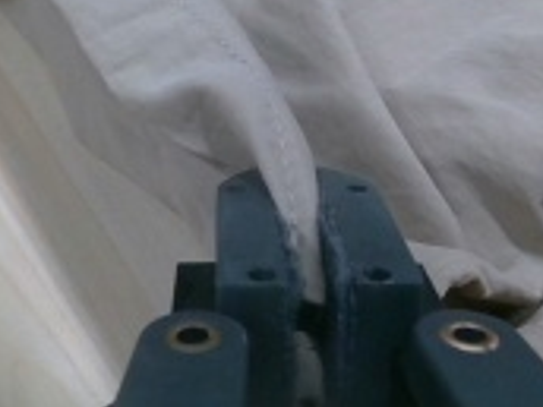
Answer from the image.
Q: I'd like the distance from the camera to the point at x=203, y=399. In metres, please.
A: About 0.061 m.
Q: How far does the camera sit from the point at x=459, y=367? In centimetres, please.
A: Around 6.7 cm.
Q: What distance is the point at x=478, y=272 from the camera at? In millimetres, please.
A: The camera is 165 mm from the point at x=478, y=272.
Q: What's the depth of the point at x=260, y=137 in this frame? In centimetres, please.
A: It's 11.3 cm away.
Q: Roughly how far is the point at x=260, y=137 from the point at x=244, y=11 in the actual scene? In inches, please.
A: Close to 5.1 in.
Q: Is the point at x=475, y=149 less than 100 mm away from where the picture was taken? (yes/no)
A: No
